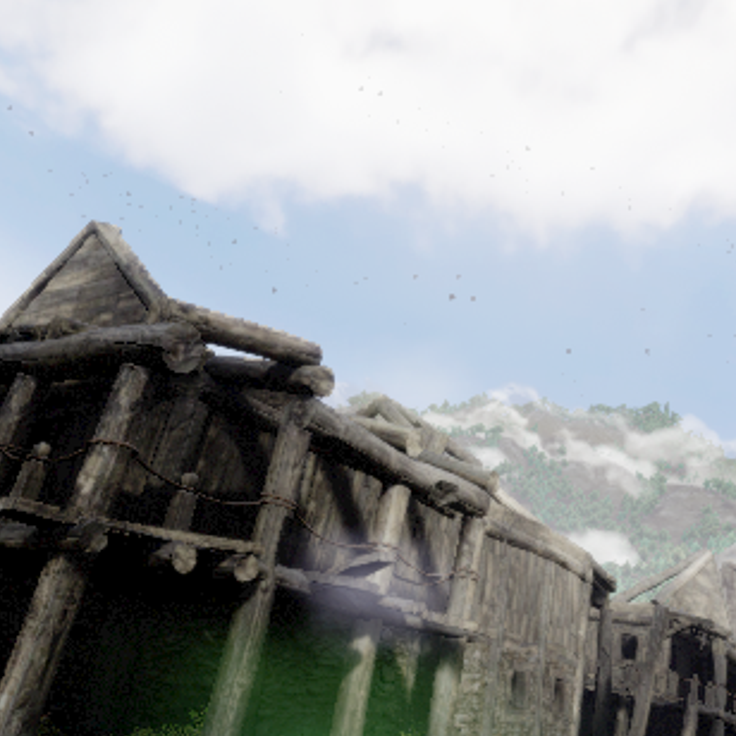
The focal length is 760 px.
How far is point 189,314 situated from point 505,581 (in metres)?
11.5

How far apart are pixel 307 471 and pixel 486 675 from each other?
24.6ft

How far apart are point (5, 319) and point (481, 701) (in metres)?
13.3

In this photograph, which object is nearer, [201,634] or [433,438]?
[201,634]

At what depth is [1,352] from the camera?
34.8 feet

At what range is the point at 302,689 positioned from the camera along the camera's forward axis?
12.4 meters

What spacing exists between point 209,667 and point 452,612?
4054mm

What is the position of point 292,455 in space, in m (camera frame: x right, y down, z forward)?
(-0.95, 1.17, 9.78)

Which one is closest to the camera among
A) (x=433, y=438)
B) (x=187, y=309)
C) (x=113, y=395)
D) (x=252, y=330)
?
(x=113, y=395)

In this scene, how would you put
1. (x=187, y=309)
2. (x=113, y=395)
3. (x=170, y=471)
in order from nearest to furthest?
(x=113, y=395) < (x=187, y=309) < (x=170, y=471)

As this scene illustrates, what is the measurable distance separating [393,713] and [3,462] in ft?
28.2

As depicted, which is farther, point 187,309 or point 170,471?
point 170,471

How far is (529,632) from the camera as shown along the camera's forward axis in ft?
60.6

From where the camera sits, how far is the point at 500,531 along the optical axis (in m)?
17.7

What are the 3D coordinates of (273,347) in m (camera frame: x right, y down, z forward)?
(-1.20, -0.19, 10.06)

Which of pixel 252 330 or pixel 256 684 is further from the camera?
pixel 256 684

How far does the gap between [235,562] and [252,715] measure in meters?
4.11

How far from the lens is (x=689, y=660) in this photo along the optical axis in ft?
89.2

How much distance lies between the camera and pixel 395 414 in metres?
21.6

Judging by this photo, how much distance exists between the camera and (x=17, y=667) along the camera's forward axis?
275 inches

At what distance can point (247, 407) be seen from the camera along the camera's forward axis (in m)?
12.1

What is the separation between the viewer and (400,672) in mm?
14338

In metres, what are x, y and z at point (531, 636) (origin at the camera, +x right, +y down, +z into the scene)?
(4.19, 6.91, 18.57)
